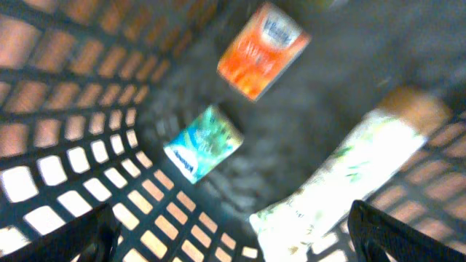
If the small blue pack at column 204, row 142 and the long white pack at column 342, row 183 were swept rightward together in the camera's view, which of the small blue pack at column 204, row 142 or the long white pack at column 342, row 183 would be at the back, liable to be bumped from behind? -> The small blue pack
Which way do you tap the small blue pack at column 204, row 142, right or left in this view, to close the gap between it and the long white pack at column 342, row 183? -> Right
